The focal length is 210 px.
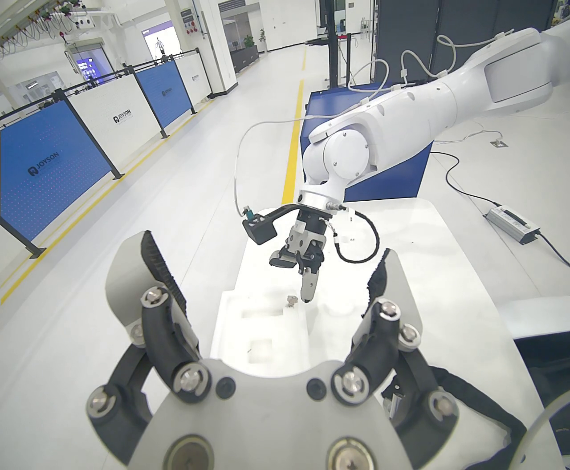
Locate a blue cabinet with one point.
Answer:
(384, 177)

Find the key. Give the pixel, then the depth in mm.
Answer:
[292, 302], 487 mm

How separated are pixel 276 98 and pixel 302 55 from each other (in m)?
2.72

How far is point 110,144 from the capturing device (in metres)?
2.87

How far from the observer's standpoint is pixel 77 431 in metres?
0.87

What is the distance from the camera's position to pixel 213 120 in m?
4.07

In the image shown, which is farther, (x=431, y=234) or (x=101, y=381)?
(x=101, y=381)

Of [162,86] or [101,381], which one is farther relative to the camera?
[162,86]

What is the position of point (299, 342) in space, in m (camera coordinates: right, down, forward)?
(0.054, 0.207, 0.422)

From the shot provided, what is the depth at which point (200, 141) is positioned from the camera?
334.6cm

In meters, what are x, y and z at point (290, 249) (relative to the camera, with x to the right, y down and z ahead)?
(0.032, 0.020, 0.391)

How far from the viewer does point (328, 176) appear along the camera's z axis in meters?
0.34

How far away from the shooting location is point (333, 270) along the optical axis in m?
0.57

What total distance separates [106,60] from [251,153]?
5525 millimetres

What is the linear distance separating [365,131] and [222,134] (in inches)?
138.16

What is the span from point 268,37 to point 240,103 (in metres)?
3.23

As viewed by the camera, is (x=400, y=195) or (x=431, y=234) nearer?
(x=431, y=234)

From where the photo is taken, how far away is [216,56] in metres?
5.00

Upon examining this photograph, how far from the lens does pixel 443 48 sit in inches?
110.30
